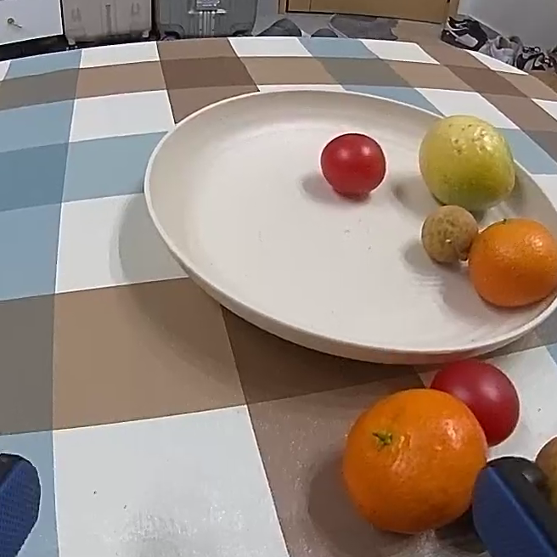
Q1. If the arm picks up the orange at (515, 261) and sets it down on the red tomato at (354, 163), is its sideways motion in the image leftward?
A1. yes

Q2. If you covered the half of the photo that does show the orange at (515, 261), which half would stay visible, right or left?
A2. left

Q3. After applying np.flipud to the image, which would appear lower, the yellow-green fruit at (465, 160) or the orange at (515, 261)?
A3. the yellow-green fruit

